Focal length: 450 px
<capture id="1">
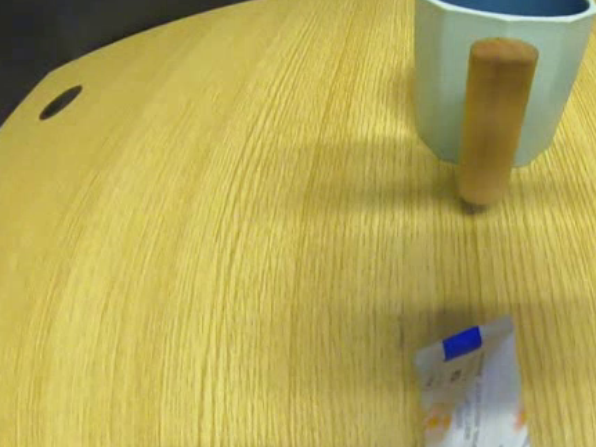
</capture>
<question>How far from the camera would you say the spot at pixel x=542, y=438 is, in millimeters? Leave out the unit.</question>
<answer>133</answer>
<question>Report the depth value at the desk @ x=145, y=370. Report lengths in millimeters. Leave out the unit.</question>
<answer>209</answer>
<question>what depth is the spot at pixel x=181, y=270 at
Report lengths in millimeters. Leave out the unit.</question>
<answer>238</answer>
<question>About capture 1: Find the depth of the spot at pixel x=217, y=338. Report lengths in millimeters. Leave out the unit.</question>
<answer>206</answer>
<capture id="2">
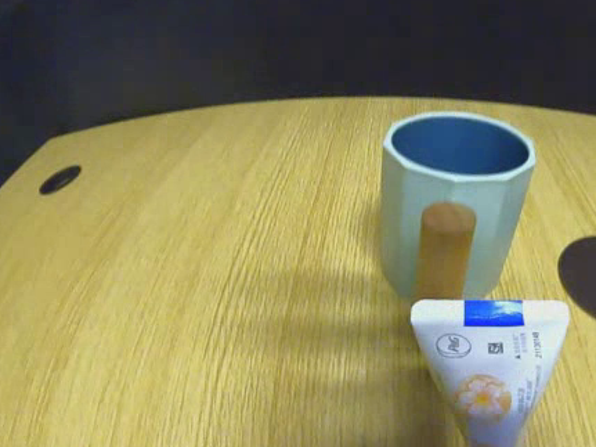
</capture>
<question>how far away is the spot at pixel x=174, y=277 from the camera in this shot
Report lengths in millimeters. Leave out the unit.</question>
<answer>316</answer>
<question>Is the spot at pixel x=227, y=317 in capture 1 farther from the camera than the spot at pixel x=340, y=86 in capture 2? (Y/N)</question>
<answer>N</answer>
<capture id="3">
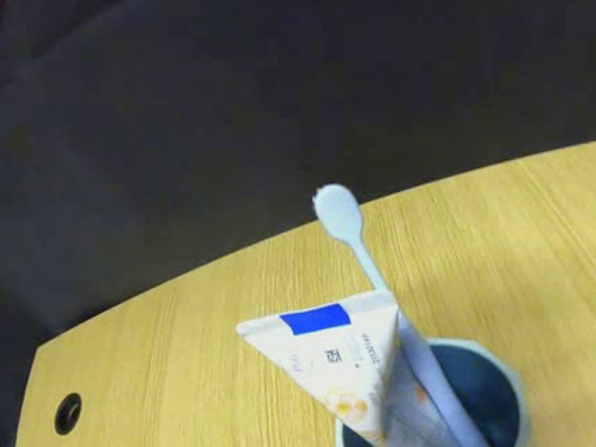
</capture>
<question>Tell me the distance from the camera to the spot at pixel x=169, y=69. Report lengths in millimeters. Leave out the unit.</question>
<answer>332</answer>
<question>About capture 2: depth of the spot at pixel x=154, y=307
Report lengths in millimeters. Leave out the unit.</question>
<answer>296</answer>
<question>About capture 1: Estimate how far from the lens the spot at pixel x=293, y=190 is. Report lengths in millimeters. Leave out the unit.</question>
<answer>249</answer>
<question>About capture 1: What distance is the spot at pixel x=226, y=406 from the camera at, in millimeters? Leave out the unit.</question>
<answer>184</answer>
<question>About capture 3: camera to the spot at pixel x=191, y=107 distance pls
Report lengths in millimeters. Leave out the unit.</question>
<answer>361</answer>
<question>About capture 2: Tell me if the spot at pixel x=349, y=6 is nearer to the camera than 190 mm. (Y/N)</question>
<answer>N</answer>
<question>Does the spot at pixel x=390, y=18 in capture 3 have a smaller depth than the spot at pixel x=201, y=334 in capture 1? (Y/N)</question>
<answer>N</answer>
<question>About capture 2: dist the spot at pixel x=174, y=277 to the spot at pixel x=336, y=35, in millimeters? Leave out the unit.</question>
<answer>303</answer>
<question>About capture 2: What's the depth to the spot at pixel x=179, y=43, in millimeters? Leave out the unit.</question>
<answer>454</answer>
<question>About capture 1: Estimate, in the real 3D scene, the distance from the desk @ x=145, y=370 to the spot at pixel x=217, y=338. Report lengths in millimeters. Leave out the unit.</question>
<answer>46</answer>
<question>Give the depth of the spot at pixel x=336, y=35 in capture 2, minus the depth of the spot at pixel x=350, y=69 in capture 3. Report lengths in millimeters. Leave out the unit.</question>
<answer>86</answer>
